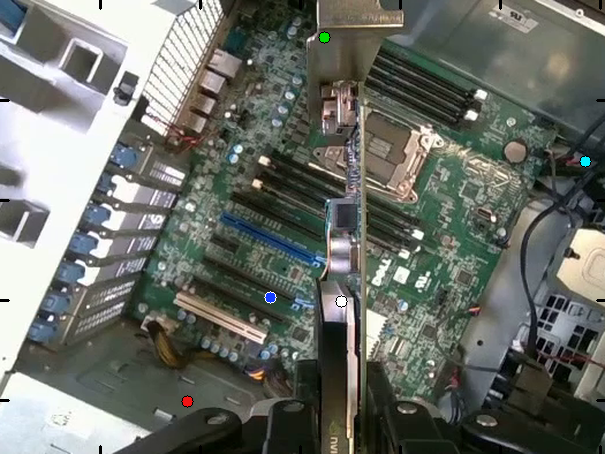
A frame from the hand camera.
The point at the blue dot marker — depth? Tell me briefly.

41 cm from the camera.

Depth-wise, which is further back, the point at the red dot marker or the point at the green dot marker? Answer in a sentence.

The farther one is the point at the red dot marker.

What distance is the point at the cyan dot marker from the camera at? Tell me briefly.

Looks like 42 cm.

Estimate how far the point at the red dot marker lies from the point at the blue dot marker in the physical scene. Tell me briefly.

Roughly 12 cm in a straight line.

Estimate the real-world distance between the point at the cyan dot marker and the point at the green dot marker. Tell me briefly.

Around 39 cm, point to point.

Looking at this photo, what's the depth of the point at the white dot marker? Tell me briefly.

Close to 14 cm.

